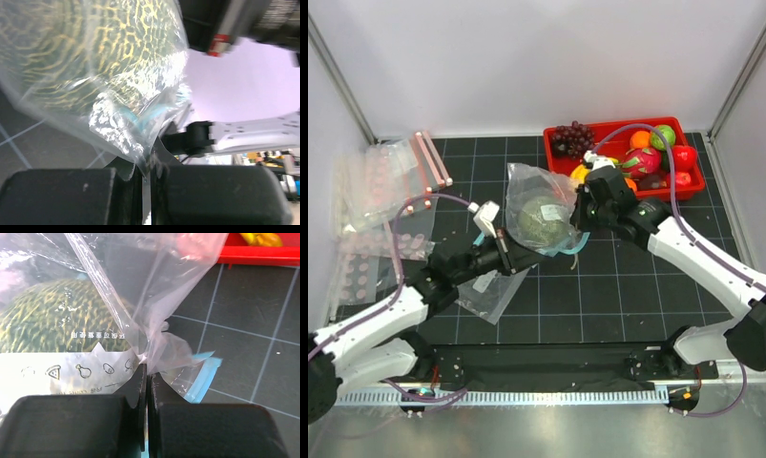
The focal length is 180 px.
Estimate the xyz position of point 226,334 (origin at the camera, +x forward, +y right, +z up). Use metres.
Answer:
(0.305, 0.126, 0.018)

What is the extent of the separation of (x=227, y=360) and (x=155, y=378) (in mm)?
240

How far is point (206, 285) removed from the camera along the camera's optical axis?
307 mm

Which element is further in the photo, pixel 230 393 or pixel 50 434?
pixel 230 393

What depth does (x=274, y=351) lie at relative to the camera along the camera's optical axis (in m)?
0.28

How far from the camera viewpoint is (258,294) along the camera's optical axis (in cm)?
28.5

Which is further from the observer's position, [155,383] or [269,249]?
[269,249]

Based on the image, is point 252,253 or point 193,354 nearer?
point 252,253

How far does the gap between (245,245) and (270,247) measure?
0.272ft

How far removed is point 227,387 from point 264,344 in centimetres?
9.1

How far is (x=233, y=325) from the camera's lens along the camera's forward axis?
0.30m

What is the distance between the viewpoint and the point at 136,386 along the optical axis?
92 millimetres

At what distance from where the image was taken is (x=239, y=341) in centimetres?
30.0

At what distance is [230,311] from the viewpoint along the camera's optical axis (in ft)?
0.98

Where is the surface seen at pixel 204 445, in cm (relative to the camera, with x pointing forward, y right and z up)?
(2.9, 0.9, -1.6)

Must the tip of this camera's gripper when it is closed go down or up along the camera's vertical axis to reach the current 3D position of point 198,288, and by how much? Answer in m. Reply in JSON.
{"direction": "up", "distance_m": 0.114}

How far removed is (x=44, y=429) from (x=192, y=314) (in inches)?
12.18

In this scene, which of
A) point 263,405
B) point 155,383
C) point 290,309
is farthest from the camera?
point 263,405

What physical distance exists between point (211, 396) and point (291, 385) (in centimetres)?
12.1

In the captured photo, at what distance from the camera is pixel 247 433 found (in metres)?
0.03

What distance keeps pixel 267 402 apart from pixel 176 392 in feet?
0.93

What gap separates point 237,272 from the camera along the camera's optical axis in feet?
0.95

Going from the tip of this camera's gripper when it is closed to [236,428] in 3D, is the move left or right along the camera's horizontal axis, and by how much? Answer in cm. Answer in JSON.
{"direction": "right", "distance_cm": 1.7}

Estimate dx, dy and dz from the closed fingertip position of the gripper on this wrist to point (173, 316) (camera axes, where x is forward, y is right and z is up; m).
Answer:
(0.180, 0.043, 0.069)

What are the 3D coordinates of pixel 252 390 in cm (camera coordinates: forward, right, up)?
(30.0, 16.8, -7.4)

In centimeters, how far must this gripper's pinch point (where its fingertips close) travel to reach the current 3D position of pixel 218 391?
21.6

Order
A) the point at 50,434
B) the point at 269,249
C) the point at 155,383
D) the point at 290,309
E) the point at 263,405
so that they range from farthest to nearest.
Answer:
the point at 263,405 > the point at 290,309 > the point at 269,249 > the point at 155,383 > the point at 50,434
